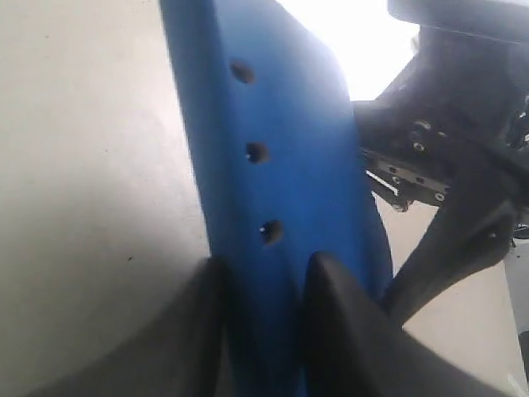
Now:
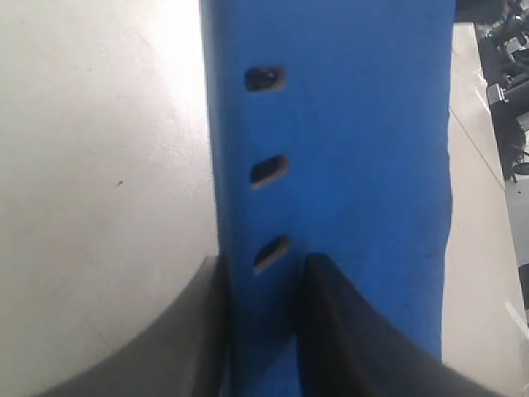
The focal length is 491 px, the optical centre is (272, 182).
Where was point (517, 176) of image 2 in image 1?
[515, 240]
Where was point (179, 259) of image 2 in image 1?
hidden
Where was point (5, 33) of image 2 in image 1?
[31, 119]
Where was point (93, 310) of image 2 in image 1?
hidden
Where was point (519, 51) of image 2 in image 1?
[516, 118]
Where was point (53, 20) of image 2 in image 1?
[75, 105]
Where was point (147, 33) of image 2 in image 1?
[160, 113]
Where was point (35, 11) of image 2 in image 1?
[59, 98]
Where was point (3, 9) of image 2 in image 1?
[31, 97]
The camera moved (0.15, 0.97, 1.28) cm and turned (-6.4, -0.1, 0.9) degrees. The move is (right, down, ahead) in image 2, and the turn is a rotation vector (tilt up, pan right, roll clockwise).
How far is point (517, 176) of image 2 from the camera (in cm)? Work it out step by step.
In image 1: (515, 240)
Lens distortion: small
With the camera's turn undone = (515, 240) rotated by (6.4, 0.1, -0.9) degrees = (515, 181)
Parallax in y = 181 - 176 = 5 px, too small to triangulate
Estimated depth: about 110.6 cm
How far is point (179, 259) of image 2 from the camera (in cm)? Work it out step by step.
In image 1: hidden, so can't triangulate
Estimated depth: about 20.5 cm
